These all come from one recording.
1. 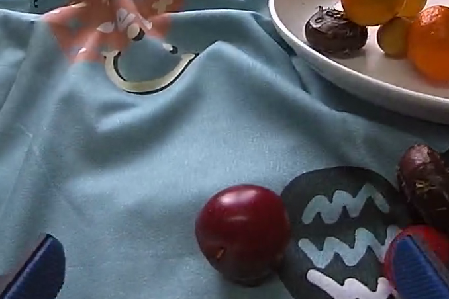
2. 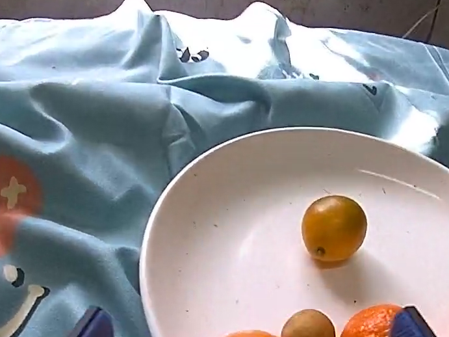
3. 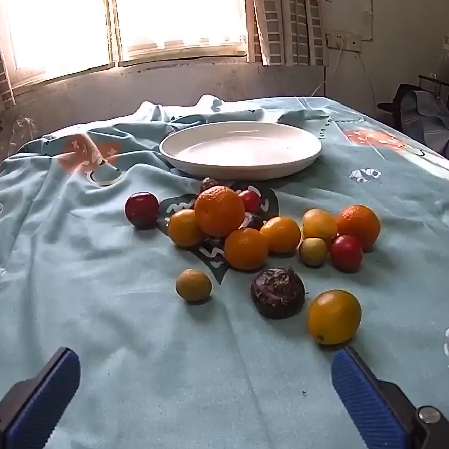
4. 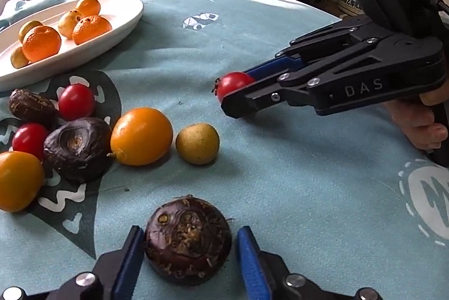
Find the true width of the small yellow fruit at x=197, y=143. 2.7 cm
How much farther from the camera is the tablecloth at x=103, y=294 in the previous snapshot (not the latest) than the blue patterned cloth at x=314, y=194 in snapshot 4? 12.4 cm
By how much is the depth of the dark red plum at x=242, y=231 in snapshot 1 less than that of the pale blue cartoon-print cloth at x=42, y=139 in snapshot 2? 8.8 cm
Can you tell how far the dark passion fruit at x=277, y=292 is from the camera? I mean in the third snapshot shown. 22.8 cm
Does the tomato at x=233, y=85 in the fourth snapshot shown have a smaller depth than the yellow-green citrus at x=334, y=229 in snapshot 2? yes
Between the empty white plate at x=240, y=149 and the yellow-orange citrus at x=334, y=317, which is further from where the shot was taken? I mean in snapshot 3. the empty white plate
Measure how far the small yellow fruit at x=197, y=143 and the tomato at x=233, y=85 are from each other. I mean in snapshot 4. 5.2 cm
